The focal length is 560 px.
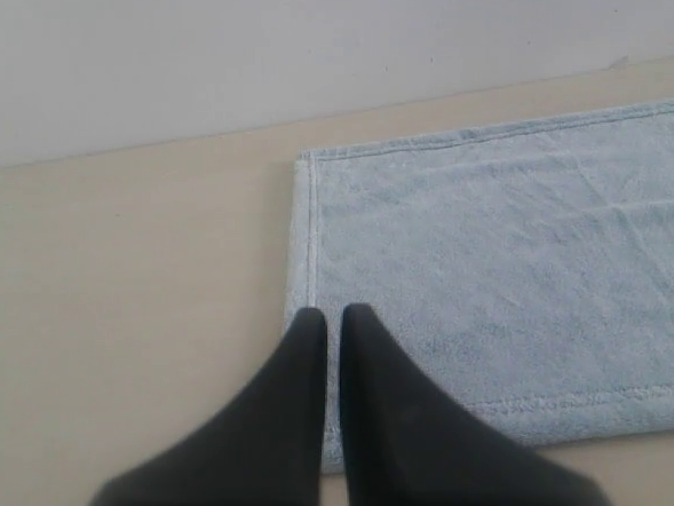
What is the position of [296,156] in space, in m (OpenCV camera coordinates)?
(-0.044, -0.106, 0.609)

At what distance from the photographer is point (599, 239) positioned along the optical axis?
0.416 meters

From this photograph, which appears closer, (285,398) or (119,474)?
(285,398)

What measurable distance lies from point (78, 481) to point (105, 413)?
0.147ft

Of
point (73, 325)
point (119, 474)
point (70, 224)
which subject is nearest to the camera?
point (119, 474)

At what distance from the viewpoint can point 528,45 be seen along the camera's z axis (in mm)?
644

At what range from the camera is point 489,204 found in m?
0.473

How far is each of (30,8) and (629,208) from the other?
604mm

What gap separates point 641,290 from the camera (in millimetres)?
370

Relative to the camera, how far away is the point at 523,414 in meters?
0.312

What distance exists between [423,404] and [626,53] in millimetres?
710

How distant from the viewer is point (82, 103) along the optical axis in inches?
25.72

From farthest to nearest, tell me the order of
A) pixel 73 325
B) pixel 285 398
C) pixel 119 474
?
pixel 73 325
pixel 119 474
pixel 285 398

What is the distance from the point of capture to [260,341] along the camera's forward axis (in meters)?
0.386

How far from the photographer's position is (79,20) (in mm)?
590

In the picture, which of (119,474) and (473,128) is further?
(473,128)

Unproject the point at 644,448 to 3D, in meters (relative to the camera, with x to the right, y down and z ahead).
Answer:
(0.152, 0.096, 0.287)

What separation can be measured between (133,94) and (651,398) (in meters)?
0.591

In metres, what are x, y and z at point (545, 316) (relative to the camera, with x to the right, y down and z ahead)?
(0.133, 0.040, 0.365)

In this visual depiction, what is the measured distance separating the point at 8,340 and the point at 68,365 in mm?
69

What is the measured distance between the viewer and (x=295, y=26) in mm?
611

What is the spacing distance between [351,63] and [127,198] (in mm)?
293
